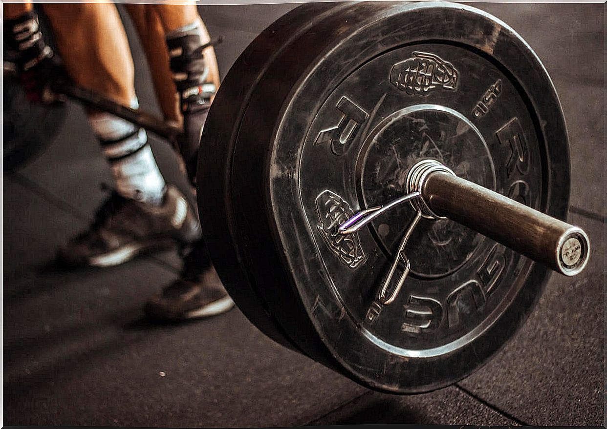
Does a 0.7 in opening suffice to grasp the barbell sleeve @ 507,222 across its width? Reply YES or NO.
NO.
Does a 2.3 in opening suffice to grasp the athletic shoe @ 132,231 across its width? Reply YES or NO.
NO.
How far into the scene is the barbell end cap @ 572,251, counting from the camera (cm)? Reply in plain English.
The camera is separated from the barbell end cap @ 572,251 by 95.8 cm.
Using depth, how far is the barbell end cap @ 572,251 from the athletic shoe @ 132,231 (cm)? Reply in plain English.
Between the barbell end cap @ 572,251 and the athletic shoe @ 132,231, the distance is 100.4 cm.
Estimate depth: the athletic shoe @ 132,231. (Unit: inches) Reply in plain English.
From where the picture was taken, the athletic shoe @ 132,231 is about 70.3 in away.
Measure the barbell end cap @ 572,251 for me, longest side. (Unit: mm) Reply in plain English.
Tip to tip, the barbell end cap @ 572,251 measures about 48 mm.
